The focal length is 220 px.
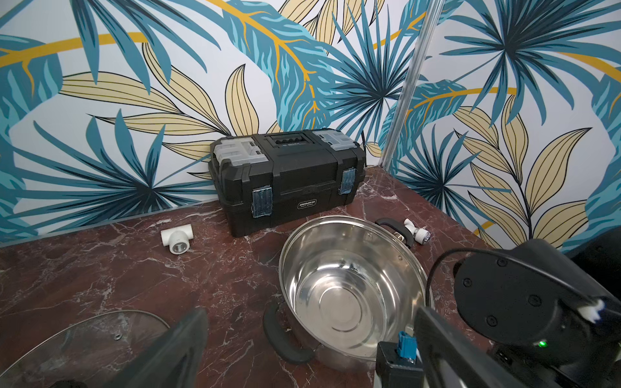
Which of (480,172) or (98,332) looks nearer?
(98,332)

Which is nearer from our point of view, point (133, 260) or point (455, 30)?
point (133, 260)

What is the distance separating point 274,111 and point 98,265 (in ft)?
1.746

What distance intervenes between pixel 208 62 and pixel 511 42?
78.4 cm

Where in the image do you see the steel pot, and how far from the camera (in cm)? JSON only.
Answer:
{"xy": [335, 220], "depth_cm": 47.3}

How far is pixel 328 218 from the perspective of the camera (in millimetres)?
469

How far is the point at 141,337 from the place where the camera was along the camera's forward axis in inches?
14.15

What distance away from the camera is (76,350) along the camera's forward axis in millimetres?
335

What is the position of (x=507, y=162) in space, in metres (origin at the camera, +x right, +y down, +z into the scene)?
(0.575, -0.084, 0.633)

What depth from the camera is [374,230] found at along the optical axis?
1.542 ft

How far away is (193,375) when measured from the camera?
8.5cm

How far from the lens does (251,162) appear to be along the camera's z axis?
0.489 metres

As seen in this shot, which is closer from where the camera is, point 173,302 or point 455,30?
point 173,302

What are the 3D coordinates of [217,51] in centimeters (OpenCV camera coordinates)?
(-21.5, -30.7, 50.6)

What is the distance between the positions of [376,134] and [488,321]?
2.773ft

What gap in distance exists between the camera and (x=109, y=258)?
1.514 feet

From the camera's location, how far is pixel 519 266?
143mm

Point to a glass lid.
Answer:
(84, 335)

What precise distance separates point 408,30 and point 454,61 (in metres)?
0.180
